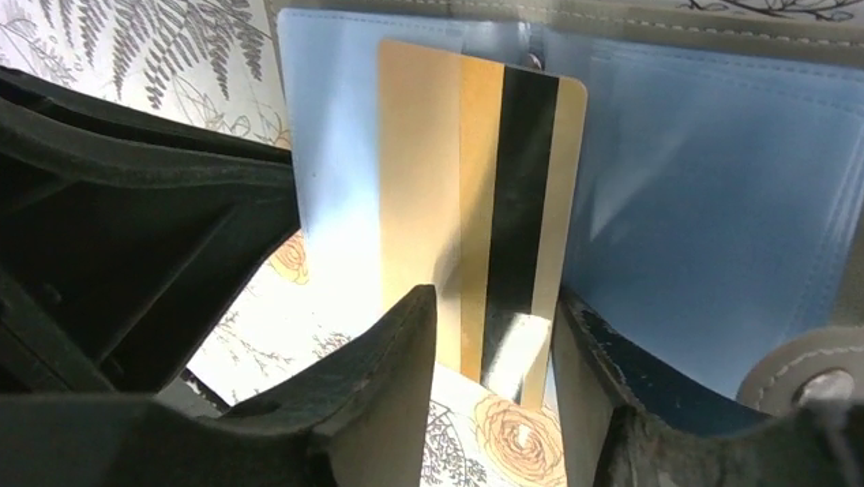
**Question:** If the end effector travels 0.7 centimeters straight along where it's pointed, does it stop short of the thin tan-gold credit card seen at (481, 117)?
**Answer:** Yes.

**Question:** What is the lateral distance, with direction, from the gripper tips to the grey card holder seen at (863, 356), in cm? A rough figure will do.
**Answer:** For the grey card holder seen at (863, 356): 6 centimeters to the right.

